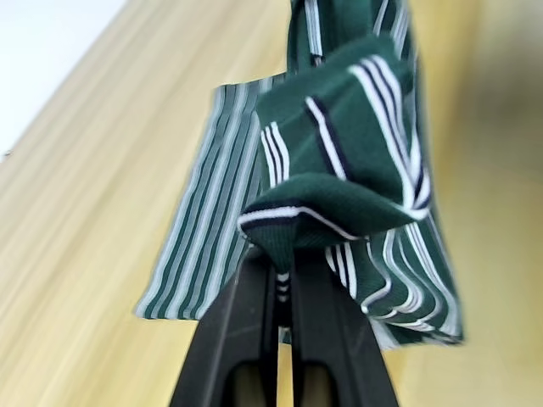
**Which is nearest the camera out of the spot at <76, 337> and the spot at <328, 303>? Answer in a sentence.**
Of the spot at <328, 303> and the spot at <76, 337>, the one nearer the lens is the spot at <328, 303>.

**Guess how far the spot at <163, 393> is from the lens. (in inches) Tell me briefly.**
The spot at <163, 393> is at a depth of 8.4 in.

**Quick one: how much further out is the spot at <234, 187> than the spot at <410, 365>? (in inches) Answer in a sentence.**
Subtracting the depth of the spot at <410, 365> from that of the spot at <234, 187> gives 4.8 in.

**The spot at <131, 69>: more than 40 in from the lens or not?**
no

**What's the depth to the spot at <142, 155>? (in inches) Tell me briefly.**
The depth of the spot at <142, 155> is 15.3 in.

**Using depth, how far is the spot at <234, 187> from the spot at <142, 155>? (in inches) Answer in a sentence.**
In the real scene, the spot at <234, 187> and the spot at <142, 155> are separated by 7.8 in, point to point.

